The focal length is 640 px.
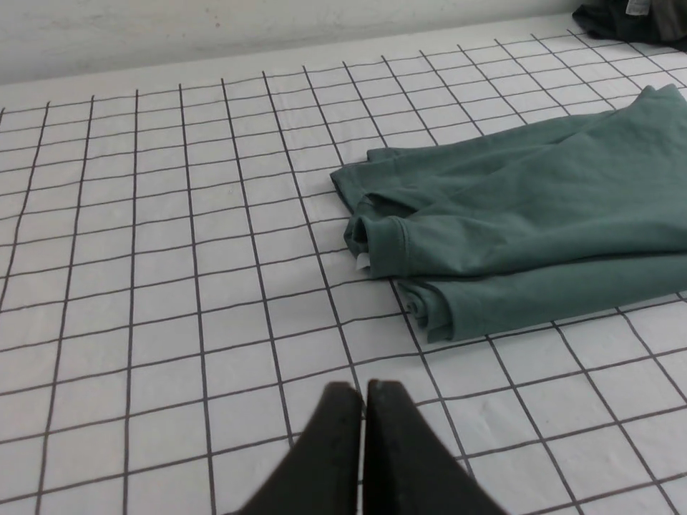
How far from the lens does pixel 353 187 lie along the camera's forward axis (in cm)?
55.7

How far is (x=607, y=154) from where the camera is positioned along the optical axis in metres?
0.54

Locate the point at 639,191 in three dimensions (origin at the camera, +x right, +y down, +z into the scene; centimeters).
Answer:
(23.0, -5.1, 50.2)

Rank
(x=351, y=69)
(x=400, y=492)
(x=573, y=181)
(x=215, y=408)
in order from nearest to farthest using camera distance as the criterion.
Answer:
(x=400, y=492)
(x=215, y=408)
(x=573, y=181)
(x=351, y=69)

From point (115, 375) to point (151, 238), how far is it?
0.452 feet

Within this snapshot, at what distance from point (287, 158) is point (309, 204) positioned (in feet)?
0.25

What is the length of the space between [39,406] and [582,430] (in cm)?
33.3

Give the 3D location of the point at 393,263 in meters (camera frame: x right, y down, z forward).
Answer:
(0.035, 0.004, 0.443)

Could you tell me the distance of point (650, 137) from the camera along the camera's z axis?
556 millimetres

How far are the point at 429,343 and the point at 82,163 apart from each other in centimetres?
37.7

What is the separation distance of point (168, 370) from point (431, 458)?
0.36 meters

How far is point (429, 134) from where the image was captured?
638 mm

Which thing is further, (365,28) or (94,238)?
(365,28)

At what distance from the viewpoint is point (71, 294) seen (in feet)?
1.57

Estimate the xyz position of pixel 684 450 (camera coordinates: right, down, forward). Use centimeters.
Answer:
(19.9, 11.3, 37.6)

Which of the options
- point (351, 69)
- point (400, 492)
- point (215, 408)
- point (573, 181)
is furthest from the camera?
point (351, 69)

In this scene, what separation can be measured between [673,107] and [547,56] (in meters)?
0.22

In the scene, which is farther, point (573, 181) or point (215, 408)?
point (573, 181)

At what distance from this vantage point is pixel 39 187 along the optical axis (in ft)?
1.90

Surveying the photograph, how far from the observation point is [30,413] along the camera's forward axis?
0.40m

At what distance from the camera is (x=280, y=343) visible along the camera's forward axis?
440 millimetres

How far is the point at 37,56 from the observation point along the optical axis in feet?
2.55

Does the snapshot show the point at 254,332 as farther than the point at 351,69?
No
